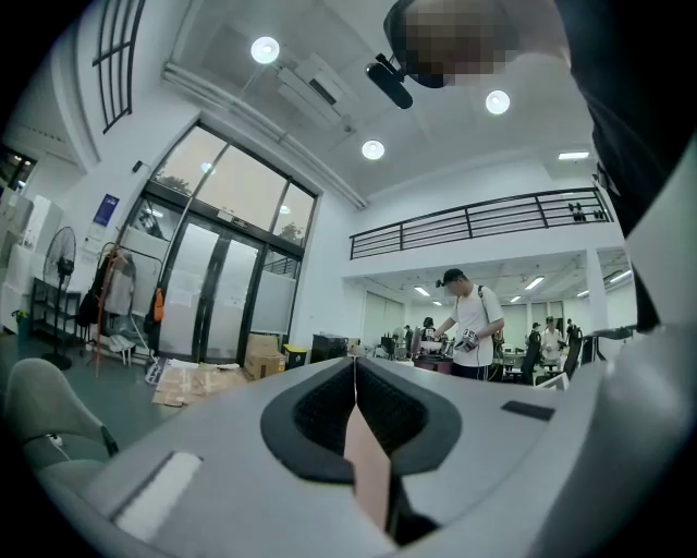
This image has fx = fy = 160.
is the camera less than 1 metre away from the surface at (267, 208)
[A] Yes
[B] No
B
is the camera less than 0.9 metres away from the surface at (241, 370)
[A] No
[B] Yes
A
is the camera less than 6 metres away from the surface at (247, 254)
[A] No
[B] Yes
B
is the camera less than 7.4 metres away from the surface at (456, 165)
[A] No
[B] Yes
B
